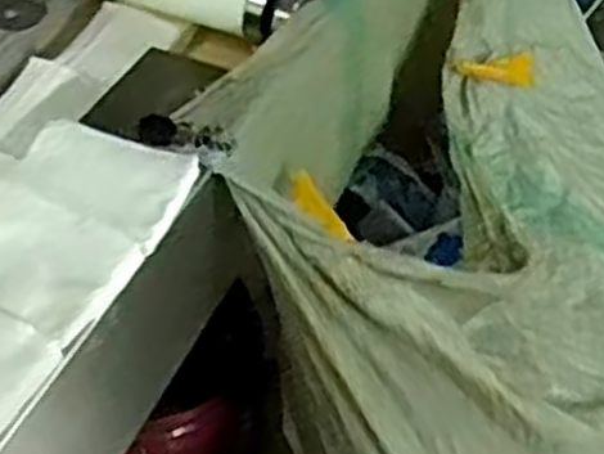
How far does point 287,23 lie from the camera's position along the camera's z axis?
2.376ft

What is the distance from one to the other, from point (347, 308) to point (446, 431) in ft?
0.661

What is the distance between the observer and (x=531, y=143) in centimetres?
108.4

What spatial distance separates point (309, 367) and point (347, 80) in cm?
26.4

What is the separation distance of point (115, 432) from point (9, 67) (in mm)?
678

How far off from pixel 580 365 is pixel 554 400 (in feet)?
0.294

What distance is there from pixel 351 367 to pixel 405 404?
0.087 meters

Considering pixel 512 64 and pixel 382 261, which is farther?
pixel 512 64

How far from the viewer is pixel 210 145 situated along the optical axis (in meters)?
0.628

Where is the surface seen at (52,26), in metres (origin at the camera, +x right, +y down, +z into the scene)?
(-0.199, -0.160, 0.767)

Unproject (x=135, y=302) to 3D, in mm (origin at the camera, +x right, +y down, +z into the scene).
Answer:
(-213, 97, 1232)

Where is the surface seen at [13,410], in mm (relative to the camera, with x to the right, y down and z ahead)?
(-138, 88, 461)

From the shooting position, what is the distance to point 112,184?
0.556 metres

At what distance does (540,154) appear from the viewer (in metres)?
1.086

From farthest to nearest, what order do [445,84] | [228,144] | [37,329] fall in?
[445,84]
[228,144]
[37,329]

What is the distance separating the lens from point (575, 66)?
1156 mm

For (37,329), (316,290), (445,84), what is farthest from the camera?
(445,84)

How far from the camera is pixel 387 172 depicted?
1168 mm

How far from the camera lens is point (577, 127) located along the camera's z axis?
1.145 m

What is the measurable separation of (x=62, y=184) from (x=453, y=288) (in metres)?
0.378

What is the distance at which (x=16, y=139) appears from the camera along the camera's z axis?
0.665 m

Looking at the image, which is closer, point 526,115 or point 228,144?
point 228,144

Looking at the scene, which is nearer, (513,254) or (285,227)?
(285,227)
